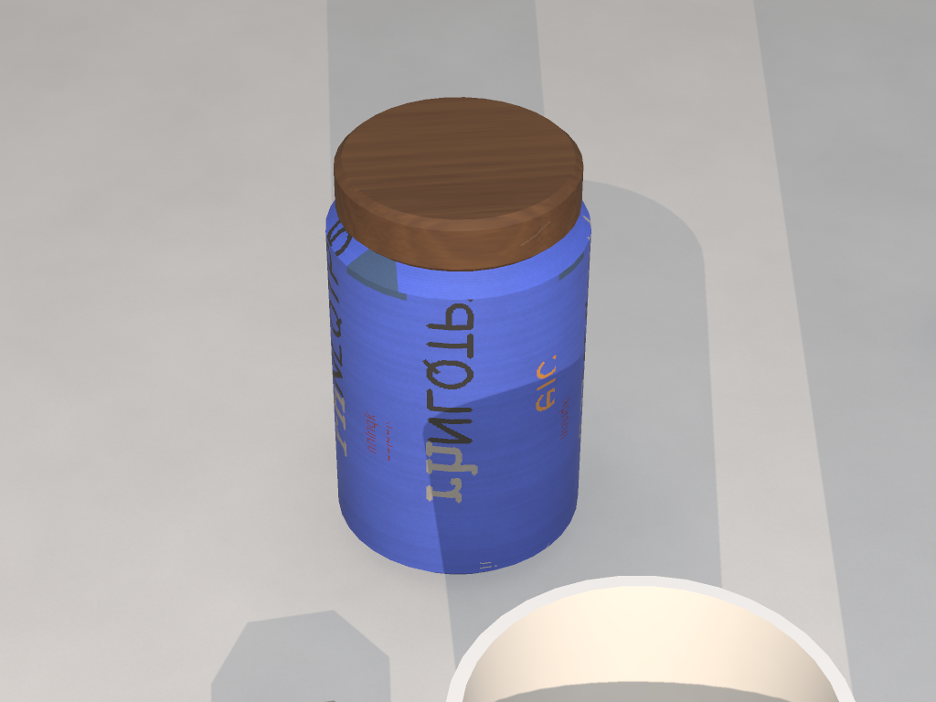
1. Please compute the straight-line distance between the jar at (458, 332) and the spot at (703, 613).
Best guess: 12.1 centimetres.
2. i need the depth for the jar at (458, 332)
Approximately 47.7 centimetres.
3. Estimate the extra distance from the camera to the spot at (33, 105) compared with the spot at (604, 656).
34.8 centimetres, approximately.
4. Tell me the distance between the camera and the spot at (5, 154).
The spot at (5, 154) sits about 71.0 centimetres away.
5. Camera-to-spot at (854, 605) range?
I'd say 52.5 centimetres.
